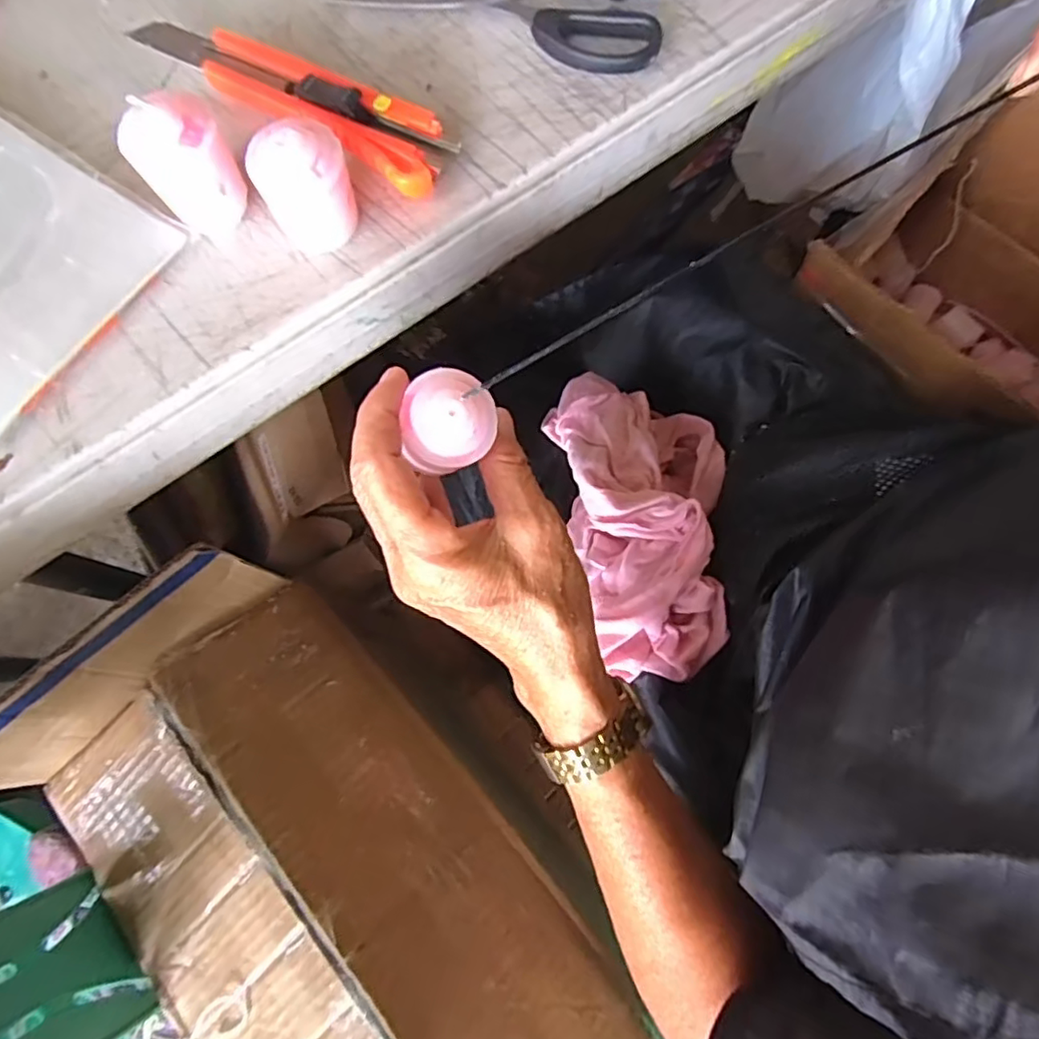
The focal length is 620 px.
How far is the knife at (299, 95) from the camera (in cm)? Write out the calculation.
Edges: (132, 29), (431, 194)
True span across the view ≈ 16.2 cm
Span in the image = sqrt((431 - 132)^2 + (194 - 29)^2) = 342 px
Depth = focal length * true span / span in the image = 620 * 16.2 / 342 = 29.4 cm
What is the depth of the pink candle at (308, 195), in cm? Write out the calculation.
Edges: (271, 122), (346, 244)
True span across the view ≈ 6.2 cm
Span in the image = sqrt((346 - 271)^2 + (244 - 122)^2) = 143 px
Depth = focal length * true span / span in the image = 620 * 6.2 / 143 = 26.9 cm
